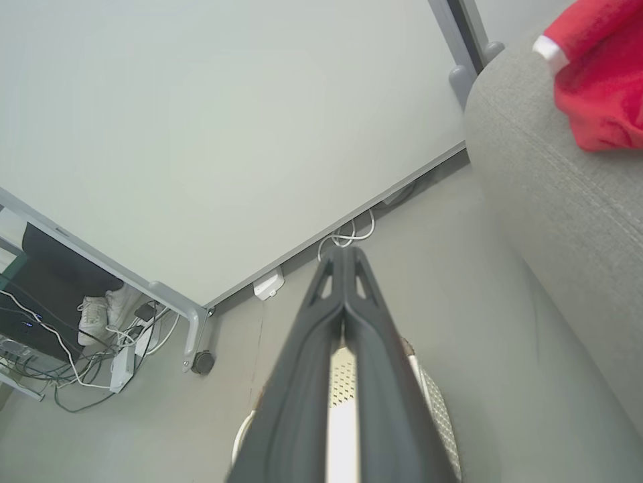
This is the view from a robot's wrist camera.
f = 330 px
the depth at pixel (530, 121)? In cm, please. Use a full sentence.
As far as I can tell, pixel (530, 121) is 27.5 cm from the camera.
Need the camera-distance difference: pixel (47, 175) minus pixel (538, 246). In cm, please. Use a full sentence.
From the camera, pixel (47, 175) is more distant than pixel (538, 246) by 45.6 cm.
How far does pixel (57, 243) lie from the point of view of this shot? In cm, please. Tell me briefly.
The distance between the lens and pixel (57, 243) is 146.2 cm.
